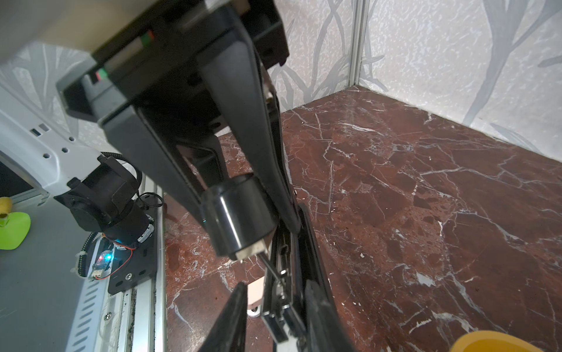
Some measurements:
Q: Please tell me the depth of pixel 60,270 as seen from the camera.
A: Along the camera's viewing axis, pixel 60,270 is 35 cm out.
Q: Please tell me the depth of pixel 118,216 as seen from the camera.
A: Along the camera's viewing axis, pixel 118,216 is 31 cm out.
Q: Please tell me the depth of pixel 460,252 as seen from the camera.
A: Along the camera's viewing axis, pixel 460,252 is 28 cm out.
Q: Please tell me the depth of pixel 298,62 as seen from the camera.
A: Along the camera's viewing axis, pixel 298,62 is 66 cm out.
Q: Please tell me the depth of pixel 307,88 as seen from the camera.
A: Along the camera's viewing axis, pixel 307,88 is 73 cm out.
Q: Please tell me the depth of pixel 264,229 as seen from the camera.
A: Along the camera's viewing axis, pixel 264,229 is 7 cm out.
